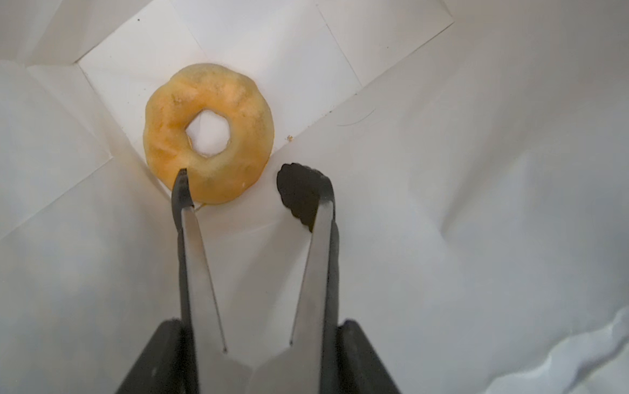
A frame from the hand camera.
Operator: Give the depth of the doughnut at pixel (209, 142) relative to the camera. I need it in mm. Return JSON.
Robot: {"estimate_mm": 239}
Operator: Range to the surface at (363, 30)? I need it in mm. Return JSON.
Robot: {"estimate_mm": 256}
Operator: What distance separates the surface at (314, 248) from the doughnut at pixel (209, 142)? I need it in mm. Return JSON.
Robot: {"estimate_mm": 146}
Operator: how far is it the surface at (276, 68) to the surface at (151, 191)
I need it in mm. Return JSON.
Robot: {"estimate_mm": 119}
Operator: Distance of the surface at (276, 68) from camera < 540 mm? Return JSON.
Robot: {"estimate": true}
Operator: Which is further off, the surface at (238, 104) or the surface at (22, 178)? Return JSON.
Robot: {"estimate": "surface at (238, 104)"}
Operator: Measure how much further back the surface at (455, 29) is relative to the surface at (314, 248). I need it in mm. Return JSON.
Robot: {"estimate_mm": 129}
